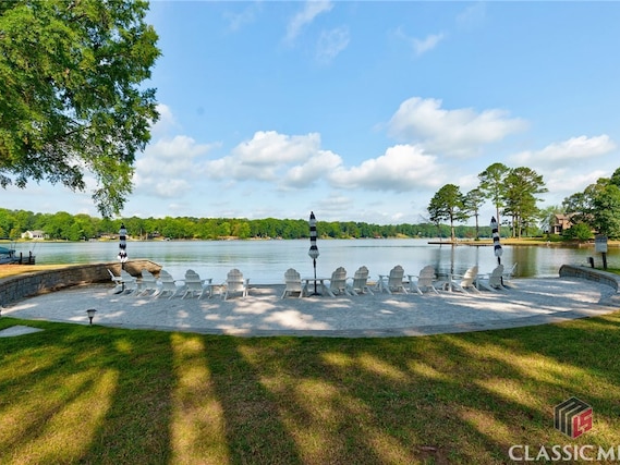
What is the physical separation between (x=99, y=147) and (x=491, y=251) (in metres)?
48.8

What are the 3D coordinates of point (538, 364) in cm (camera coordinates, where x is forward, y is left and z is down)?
(441, -292, 169)

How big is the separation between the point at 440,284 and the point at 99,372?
10.7 meters

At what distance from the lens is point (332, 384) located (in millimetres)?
3843

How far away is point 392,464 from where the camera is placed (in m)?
2.59

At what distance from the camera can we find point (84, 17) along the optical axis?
15251mm

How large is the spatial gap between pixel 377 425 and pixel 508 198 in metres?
74.8

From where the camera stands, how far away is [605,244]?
14.2m

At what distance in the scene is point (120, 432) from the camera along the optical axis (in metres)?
2.91

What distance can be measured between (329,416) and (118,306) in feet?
26.8

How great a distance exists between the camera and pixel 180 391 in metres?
3.68

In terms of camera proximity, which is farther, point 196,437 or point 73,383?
point 73,383

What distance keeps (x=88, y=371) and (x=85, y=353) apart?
0.83 m

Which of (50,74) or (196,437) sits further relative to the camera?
(50,74)

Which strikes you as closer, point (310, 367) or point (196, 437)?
point (196, 437)

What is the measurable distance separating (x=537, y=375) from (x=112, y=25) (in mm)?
21148

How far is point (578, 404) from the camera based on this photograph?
11.3 feet

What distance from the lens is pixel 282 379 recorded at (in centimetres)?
398

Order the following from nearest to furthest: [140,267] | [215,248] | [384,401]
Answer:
[384,401]
[140,267]
[215,248]

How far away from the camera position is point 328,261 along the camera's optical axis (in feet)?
108

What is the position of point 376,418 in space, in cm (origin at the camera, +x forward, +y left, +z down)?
(319, -62, 177)

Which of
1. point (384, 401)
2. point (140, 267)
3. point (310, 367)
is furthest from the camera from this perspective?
point (140, 267)

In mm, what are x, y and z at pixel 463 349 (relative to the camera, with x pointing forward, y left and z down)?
(4944, -2220, 1697)
